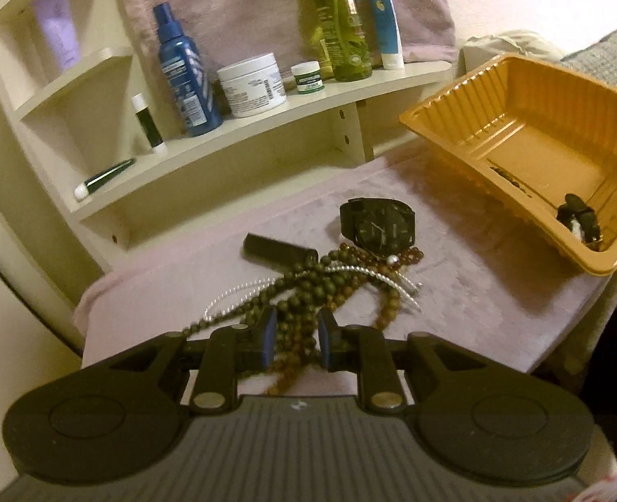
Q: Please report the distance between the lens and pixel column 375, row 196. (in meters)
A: About 0.287 meters.
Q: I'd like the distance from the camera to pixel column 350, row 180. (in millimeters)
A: About 317 millimeters.
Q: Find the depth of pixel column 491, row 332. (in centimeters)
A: About 15.9 centimeters.
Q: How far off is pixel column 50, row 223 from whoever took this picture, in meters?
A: About 0.311 meters.
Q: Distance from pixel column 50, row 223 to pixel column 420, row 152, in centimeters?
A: About 50.1 centimeters.
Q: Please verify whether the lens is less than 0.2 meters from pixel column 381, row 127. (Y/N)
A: N.
